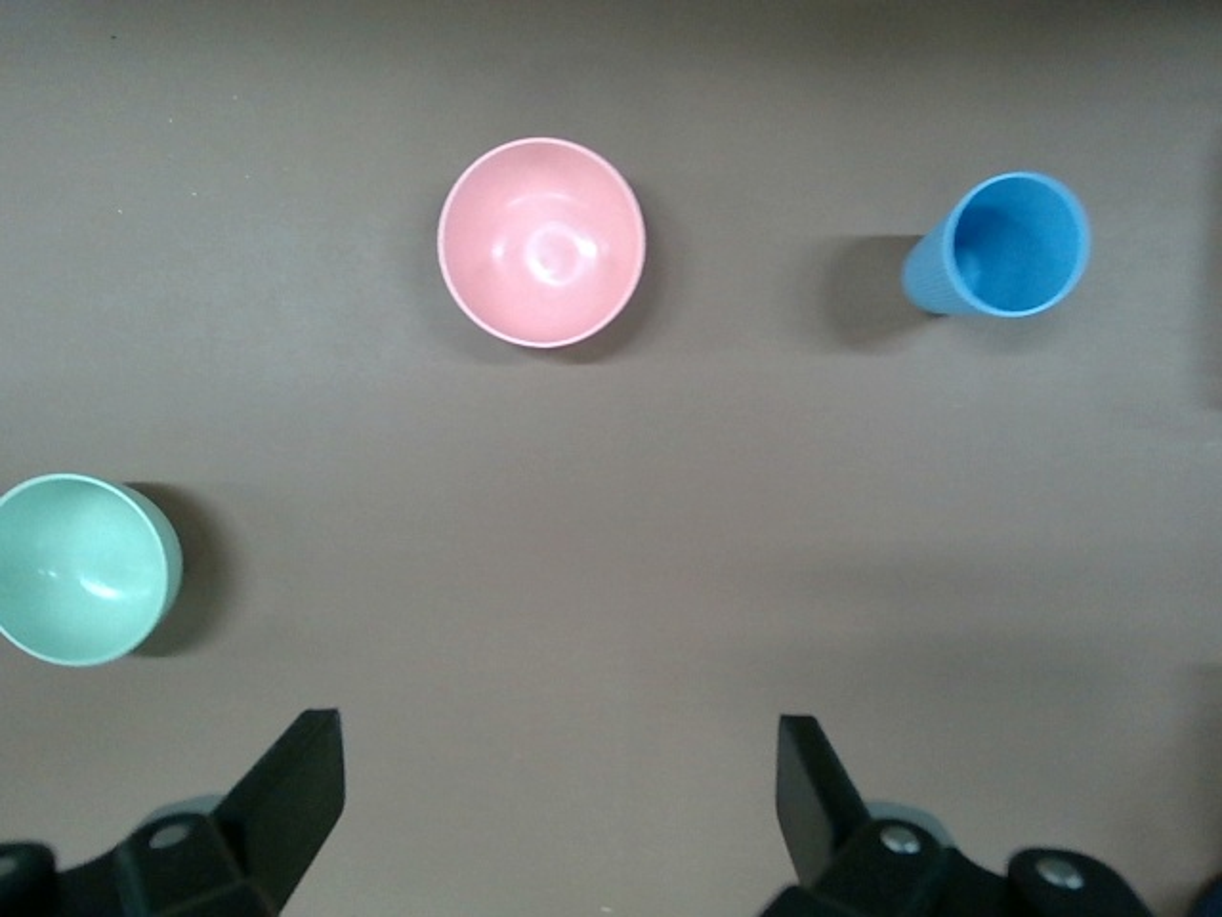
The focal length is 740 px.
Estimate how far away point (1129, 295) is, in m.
0.53
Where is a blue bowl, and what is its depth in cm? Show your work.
Position in the image: (90, 554)
Endpoints: (90, 478), (90, 663)
Size in the image = 663 - 478 = 185 px
Physical size ≈ 12.9 cm
Depth = focal length · physical size / size in the image = 740 · 12.9 / 185 = 51.6 cm
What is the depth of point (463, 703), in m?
0.56
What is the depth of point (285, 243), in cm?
53.8
